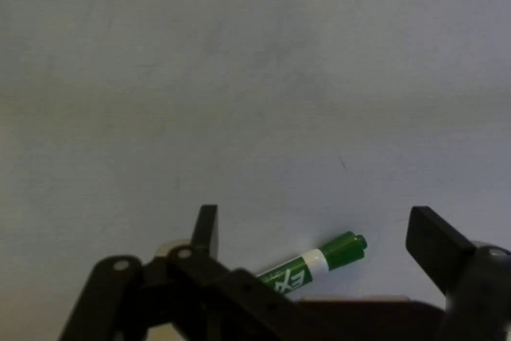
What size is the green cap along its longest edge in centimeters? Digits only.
2.9
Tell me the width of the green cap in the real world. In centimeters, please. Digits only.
1.7
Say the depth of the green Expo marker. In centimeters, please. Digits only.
21.1
